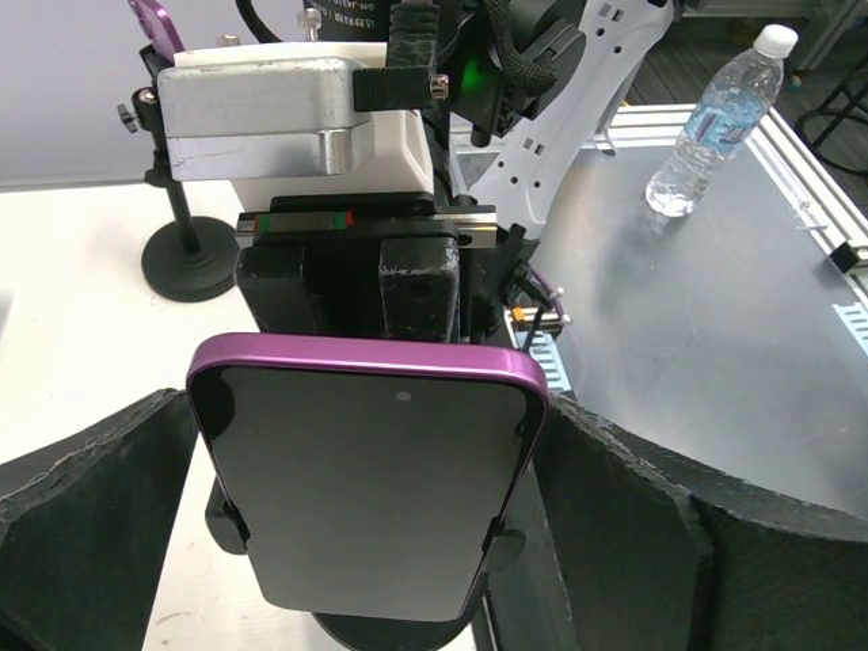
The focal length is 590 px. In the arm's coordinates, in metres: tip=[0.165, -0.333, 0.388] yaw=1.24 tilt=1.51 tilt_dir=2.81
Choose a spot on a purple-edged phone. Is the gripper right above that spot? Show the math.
Purple-edged phone: pixel (370, 434)
Spot straight below the gripper: (338, 639)
Offset right in the image ≈ 0.002 m
Offset up in the image ≈ -0.017 m (measured in the arm's xy plane; from this camera angle, the point appears above the landing spot)
Image right, in the arm's axes = (cos(yaw), sin(yaw)) = (cos(1.24), sin(1.24)) = (0.325, 0.946)
Image up, in the arm's axes = (-sin(yaw), cos(yaw)) = (-0.946, 0.325)
Move = offset right * image right + offset up * image up = 0.002 * (0.325, 0.946) + (-0.017) * (-0.946, 0.325) = (0.017, -0.004) m
Target = tip + move = (0.165, -0.333) + (0.017, -0.004) = (0.182, -0.337) m
Length of the move = sqrt(0.017^2 + (-0.004)^2) = 0.017 m
Lined up (within 0.02 m)? 0.017 < 0.02, so yes
